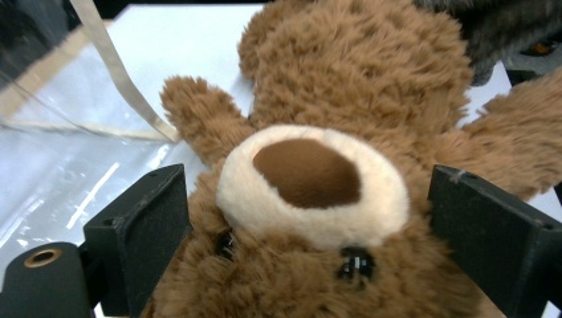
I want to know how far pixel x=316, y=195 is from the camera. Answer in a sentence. Seen from the camera, pixel x=316, y=195 lies at a depth of 9.2 cm.
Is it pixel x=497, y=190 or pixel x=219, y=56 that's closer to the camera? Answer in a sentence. Depth-wise, of pixel x=497, y=190 and pixel x=219, y=56, the nearer is pixel x=497, y=190.
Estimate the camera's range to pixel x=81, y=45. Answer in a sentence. Pixel x=81, y=45 appears at a camera distance of 38.5 cm.
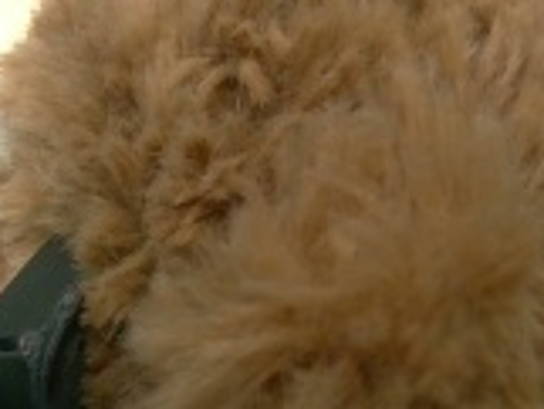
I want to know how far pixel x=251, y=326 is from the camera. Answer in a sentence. Seen from the camera, pixel x=251, y=326 lies at a depth of 6.9 cm.
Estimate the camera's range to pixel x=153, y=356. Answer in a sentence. Pixel x=153, y=356 appears at a camera distance of 7.2 cm.
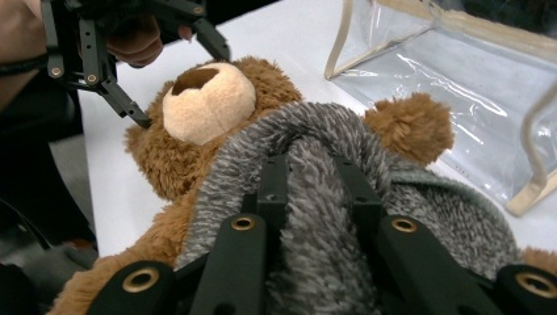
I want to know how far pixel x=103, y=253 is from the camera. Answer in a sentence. Seen from the camera, pixel x=103, y=253 lies at a depth of 24.7 cm.
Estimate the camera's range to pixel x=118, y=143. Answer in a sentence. Pixel x=118, y=143 appears at a camera distance of 34.6 cm.
